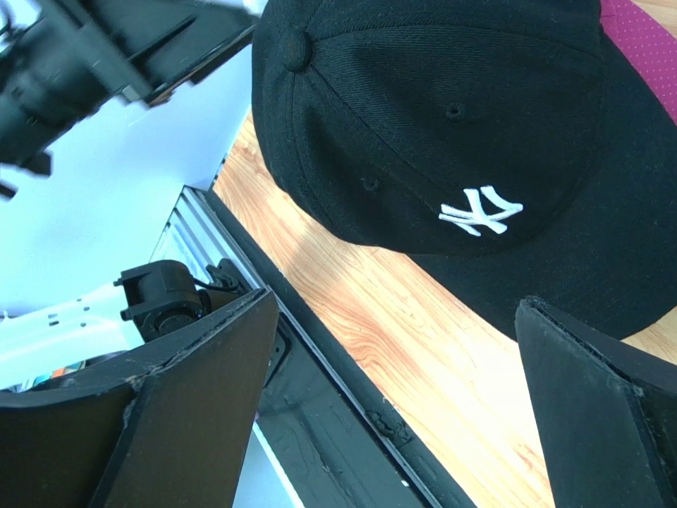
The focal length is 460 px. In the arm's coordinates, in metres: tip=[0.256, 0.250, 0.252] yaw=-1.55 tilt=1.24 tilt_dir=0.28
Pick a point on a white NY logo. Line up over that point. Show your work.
White NY logo: pixel (467, 219)
Spot straight below the gripper: (593, 343)
Gap right in the image ≈ -0.006 m
Gap up in the image ≈ 0.049 m
Image right, in the arm's axes = (cos(yaw), sin(yaw)) = (cos(-1.55), sin(-1.55)) = (0.021, -1.000)
Image up, in the arm's axes = (-sin(yaw), cos(yaw)) = (1.000, 0.021)
Move = gap right × image right + gap up × image up = -0.006 × (0.021, -1.000) + 0.049 × (1.000, 0.021) = (0.049, 0.007) m
Goal = tip + move = (0.256, 0.250) + (0.049, 0.007) = (0.305, 0.257) m
Length of the move = √(0.049² + 0.007²) = 0.049 m
Already lined up (within 0.02 m)? 0.049 ≥ 0.02, so no
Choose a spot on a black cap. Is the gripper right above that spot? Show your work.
Black cap: pixel (473, 143)
Spot straight below the gripper: (593, 343)
Gap right in the image ≈ 0.013 m (measured parallel to the ground, though from here the point appears left of the landing spot)
Gap up in the image ≈ 0.073 m
Image right, in the arm's axes = (cos(yaw), sin(yaw)) = (cos(-1.55), sin(-1.55)) = (0.021, -1.000)
Image up, in the arm's axes = (-sin(yaw), cos(yaw)) = (1.000, 0.021)
Move = gap right × image right + gap up × image up = 0.013 × (0.021, -1.000) + 0.073 × (1.000, 0.021) = (0.073, -0.011) m
Goal = tip + move = (0.256, 0.250) + (0.073, -0.011) = (0.329, 0.239) m
Length of the move = √(0.073² + (-0.011)²) = 0.074 m
Lined up (within 0.02 m)? 0.074 ≥ 0.02, so no
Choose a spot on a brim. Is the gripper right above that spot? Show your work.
Brim: pixel (617, 262)
Spot straight below the gripper: (593, 343)
Gap right in the image ≈ 0.046 m
Gap up in the image ≈ 0.032 m
Image right, in the arm's axes = (cos(yaw), sin(yaw)) = (cos(-1.55), sin(-1.55)) = (0.021, -1.000)
Image up, in the arm's axes = (-sin(yaw), cos(yaw)) = (1.000, 0.021)
Move = gap right × image right + gap up × image up = 0.046 × (0.021, -1.000) + 0.032 × (1.000, 0.021) = (0.033, -0.045) m
Goal = tip + move = (0.256, 0.250) + (0.033, -0.045) = (0.289, 0.205) m
Length of the move = √(0.033² + (-0.045)²) = 0.056 m
Lined up (within 0.02 m)? 0.056 ≥ 0.02, so no
